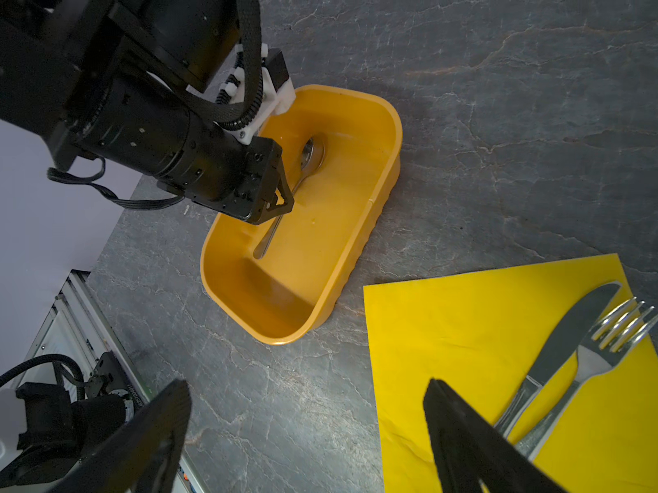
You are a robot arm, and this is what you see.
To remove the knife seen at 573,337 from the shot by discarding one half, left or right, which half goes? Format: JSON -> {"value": "right"}
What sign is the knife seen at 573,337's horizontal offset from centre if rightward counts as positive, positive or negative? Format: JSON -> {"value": "positive"}
